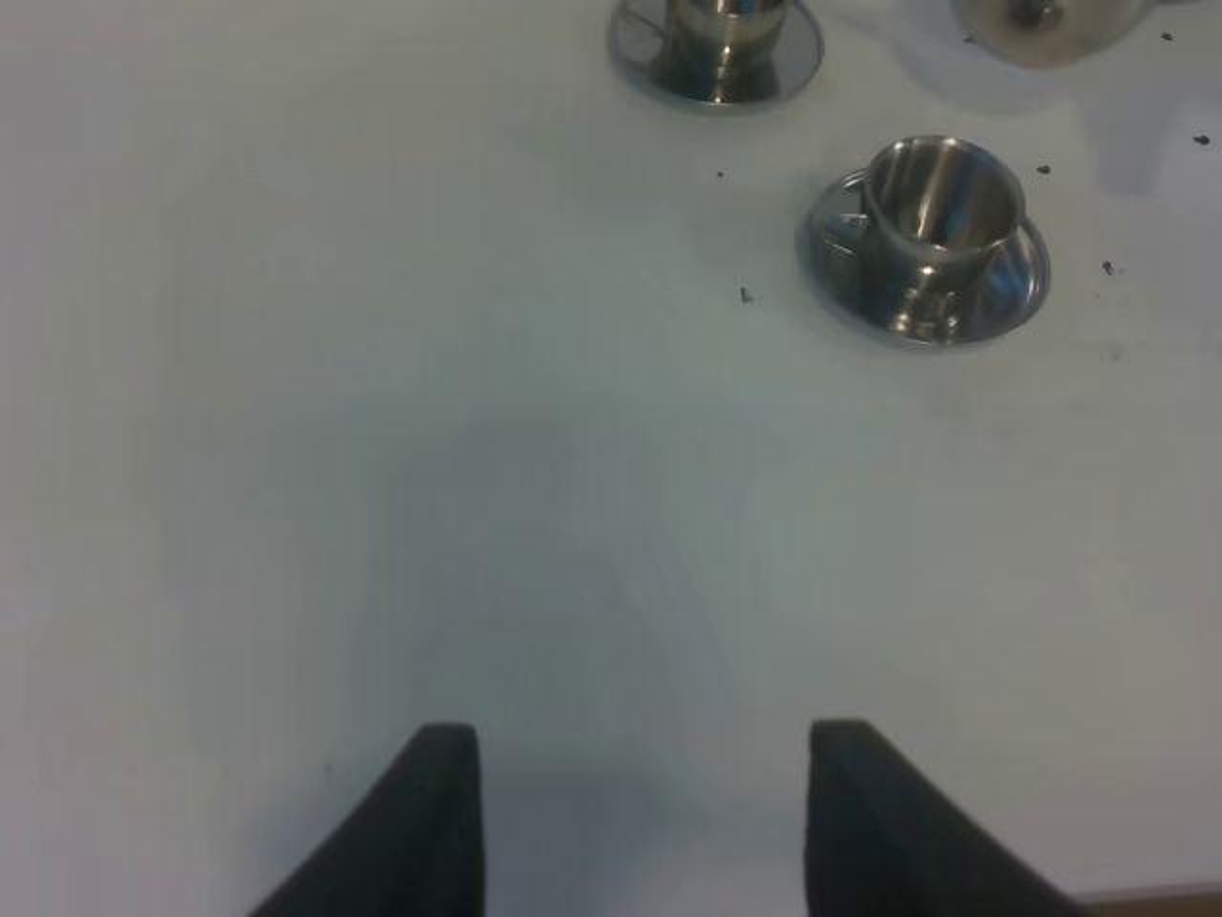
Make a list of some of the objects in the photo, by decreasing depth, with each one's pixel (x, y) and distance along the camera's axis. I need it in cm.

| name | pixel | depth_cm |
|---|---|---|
| metal saucer | [638, 39] | 50.9 |
| metal cup | [718, 50] | 49.1 |
| metal saucer | [1016, 283] | 44.0 |
| metal cup | [940, 211] | 43.4 |

